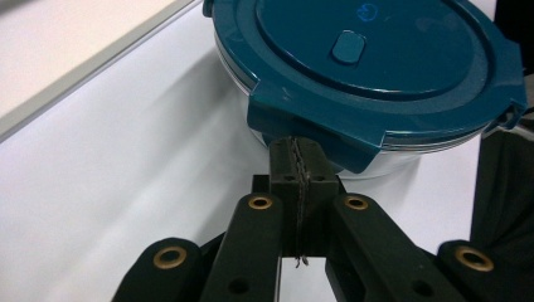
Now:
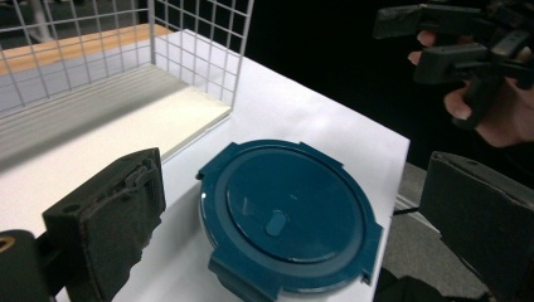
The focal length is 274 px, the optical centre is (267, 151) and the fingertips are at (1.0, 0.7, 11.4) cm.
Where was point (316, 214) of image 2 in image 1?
[408, 33]
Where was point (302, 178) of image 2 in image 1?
out of view
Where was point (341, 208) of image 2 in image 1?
[445, 26]
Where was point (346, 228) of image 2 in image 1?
[461, 49]
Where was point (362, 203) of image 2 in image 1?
[475, 17]
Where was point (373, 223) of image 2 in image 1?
[502, 40]
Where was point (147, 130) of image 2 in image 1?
out of view
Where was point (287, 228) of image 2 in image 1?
[368, 52]
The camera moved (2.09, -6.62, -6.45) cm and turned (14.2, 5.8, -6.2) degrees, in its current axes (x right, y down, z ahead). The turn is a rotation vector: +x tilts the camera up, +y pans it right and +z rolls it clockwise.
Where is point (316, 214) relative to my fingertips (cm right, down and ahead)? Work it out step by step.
Same point in image 1: (408, 33)
Lens distortion: small
Corrected for the turn = (408, 33) rotated by (-14.2, -5.8, 6.2) degrees = (374, 123)
Parallax in y = 123 - 214 = -91 px
Pixels from centre = 123 - 151 = -28 px
Depth = (focal length * move down - pixels from centre * move ahead) / parallax = (274 * (-6.62) - (-28) * (-6.45)) / (-91) = (-1813.88 - 180.6) / (-91) = -1994.48 / (-91) = 21.9 cm
Right of the camera = (x - centre x) * depth / focal length = (316 - 267) * 21.9 / 274 = 3.9 cm
Down from the camera = (y - centre y) * depth / focal length = (214 - 151) * 21.9 / 274 = 5.0 cm
From the fingertips = (right, down, depth) - fingertips = (3.9, 5.0, 21.9) - (1.0, 0.7, 11.4) = (2.9, 4.3, 10.5) cm
Would the fingertips close on that exact spot? no
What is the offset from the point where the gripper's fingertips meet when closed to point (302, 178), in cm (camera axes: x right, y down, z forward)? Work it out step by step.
Same point in image 1: out of view, so can't triangulate
Depth: about 24.3 cm
Right of the camera = (x - centre x) * depth / focal length = (302 - 267) * 24.3 / 274 = 3.1 cm
Down from the camera = (y - centre y) * depth / focal length = (178 - 151) * 24.3 / 274 = 2.4 cm
From the fingertips = (right, down, depth) - fingertips = (3.1, 2.4, 24.3) - (1.0, 0.7, 11.4) = (2.1, 1.7, 12.9) cm
Would the fingertips close on that exact spot? no
